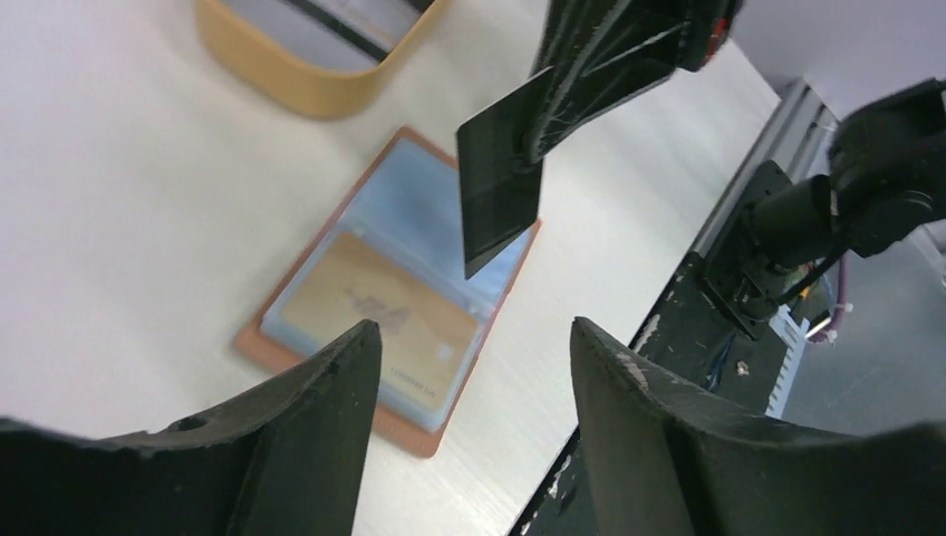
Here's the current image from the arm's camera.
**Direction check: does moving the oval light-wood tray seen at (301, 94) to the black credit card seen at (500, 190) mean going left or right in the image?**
right

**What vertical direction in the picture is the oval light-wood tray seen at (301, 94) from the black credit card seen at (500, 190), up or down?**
up

